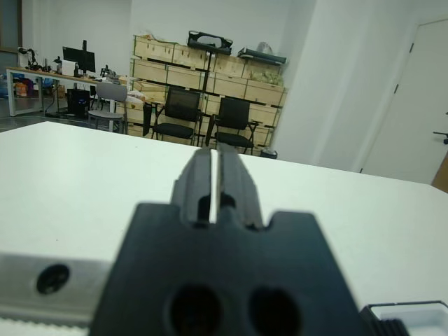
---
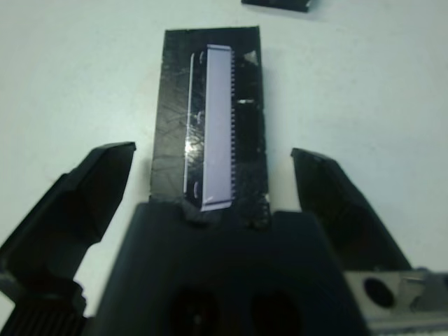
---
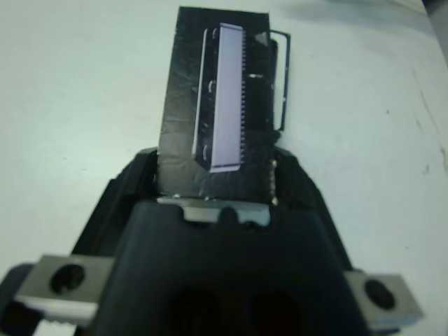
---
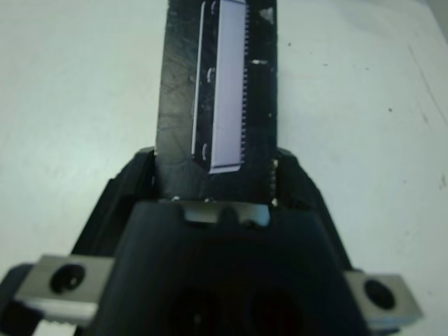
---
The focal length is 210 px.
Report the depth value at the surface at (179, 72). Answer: about 0.3 ft
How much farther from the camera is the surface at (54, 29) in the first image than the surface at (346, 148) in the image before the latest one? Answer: 9.9 ft
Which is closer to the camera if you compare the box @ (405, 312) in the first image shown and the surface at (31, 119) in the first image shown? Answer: the box @ (405, 312) in the first image shown
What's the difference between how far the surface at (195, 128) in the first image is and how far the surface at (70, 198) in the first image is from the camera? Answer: about 7.3 ft
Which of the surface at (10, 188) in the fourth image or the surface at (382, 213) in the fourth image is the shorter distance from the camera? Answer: the surface at (10, 188) in the fourth image
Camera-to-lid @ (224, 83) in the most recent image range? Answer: about 0.3 ft
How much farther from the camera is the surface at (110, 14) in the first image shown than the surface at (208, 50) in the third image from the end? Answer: 9.8 ft
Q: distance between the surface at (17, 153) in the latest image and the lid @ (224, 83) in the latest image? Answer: about 0.4 ft
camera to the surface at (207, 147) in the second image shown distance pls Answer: about 0.3 ft
